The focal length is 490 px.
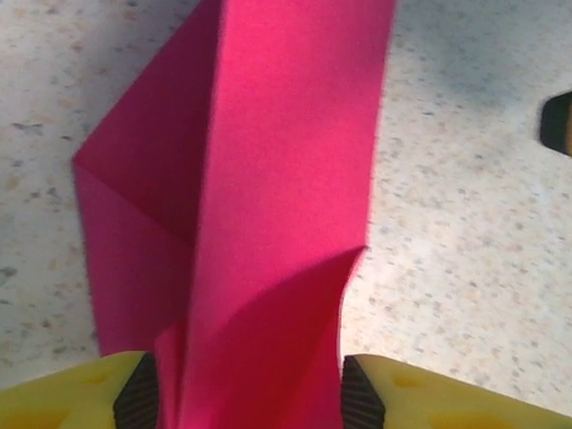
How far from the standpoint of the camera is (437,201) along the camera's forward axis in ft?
0.685

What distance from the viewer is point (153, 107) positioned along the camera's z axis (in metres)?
0.131

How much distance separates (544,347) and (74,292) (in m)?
0.231

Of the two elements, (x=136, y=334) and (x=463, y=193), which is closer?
(x=136, y=334)

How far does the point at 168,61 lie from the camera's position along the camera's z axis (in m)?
0.135

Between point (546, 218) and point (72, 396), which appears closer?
point (72, 396)

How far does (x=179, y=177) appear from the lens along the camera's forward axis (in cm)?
13.3

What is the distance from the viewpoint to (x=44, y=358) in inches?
4.50

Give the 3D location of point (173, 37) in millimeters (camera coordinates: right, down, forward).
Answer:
(-32, -51, 137)

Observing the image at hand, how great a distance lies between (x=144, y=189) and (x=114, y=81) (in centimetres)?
3.0

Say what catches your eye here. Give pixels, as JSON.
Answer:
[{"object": "paper", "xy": [268, 184]}]

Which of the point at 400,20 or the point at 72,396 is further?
the point at 400,20

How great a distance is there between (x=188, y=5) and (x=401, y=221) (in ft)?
0.364

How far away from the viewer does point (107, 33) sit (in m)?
0.126

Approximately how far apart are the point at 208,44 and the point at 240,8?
0.140 ft

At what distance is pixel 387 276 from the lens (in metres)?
0.188

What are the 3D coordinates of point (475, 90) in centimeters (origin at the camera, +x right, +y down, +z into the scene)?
(8.6, -5.7, 22.8)

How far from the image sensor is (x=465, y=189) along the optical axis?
0.221 metres
